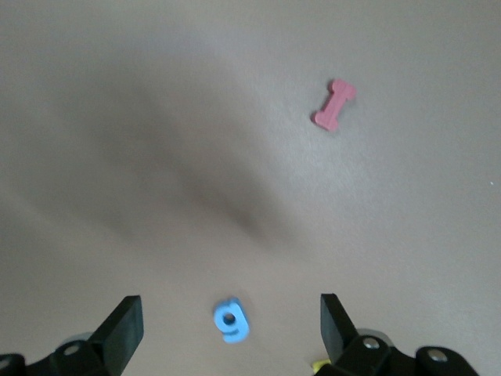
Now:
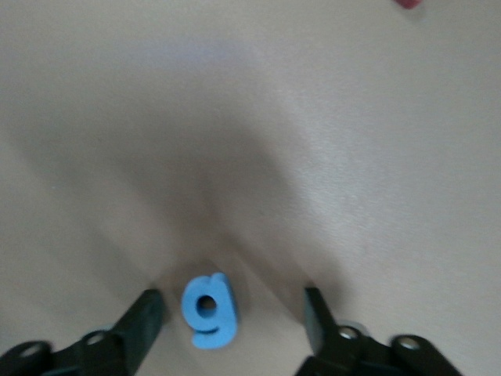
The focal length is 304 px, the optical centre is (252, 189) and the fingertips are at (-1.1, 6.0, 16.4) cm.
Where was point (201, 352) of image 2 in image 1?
[229, 345]
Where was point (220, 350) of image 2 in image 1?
[241, 341]
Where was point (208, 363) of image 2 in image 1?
[235, 350]
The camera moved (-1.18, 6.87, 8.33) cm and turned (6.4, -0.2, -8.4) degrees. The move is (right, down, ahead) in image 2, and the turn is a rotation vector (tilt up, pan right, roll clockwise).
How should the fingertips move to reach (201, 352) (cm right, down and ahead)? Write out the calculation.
Match in image 1: (229, 345)
Lens distortion: small
Corrected for the turn = (229, 345) rotated by (-6.4, 0.2, 8.4) degrees = (202, 385)
Disparity in y = 385 - 352 = 33 px
Pixels from centre = 385 - 189 = 196 px
Depth = (focal length × move down - pixels from centre × move ahead) / disparity = (304 × 6.87 - 196 × 8.33) / 33 = (2088.48 - 1632.68) / 33 = 455.8 / 33 = 13.8 cm
Right of the camera = (x - centre x) × depth / focal length = (201 - 252) × 13.8 / 304 = -2.3 cm
Down from the camera = (y - centre y) × depth / focal length = (352 - 189) × 13.8 / 304 = 7.4 cm
From the fingertips = (right, down, depth) - fingertips = (-2.3, 7.4, 13.8) - (-1.1, 6.0, 16.4) = (-1.2, 1.4, -2.6) cm
Is that point where the fingertips would close? maybe
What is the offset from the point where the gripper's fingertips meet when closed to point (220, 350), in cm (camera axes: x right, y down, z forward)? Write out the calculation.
Match in image 1: (241, 341)
Lens distortion: small
Corrected for the turn = (241, 341) rotated by (-6.4, 0.2, 8.4) degrees = (215, 383)
Disparity in y = 383 - 350 = 33 px
Pixels from centre = 383 - 189 = 194 px
Depth = (focal length × move down - pixels from centre × move ahead) / disparity = (304 × 6.87 - 194 × 8.33) / 33 = (2088.48 - 1616.02) / 33 = 472.46 / 33 = 14.3 cm
Right of the camera = (x - centre x) × depth / focal length = (220 - 252) × 14.3 / 304 = -1.5 cm
Down from the camera = (y - centre y) × depth / focal length = (350 - 189) × 14.3 / 304 = 7.6 cm
From the fingertips = (right, down, depth) - fingertips = (-1.5, 7.6, 14.3) - (-1.1, 6.0, 16.4) = (-0.4, 1.6, -2.1) cm
Is that point where the fingertips would close? maybe
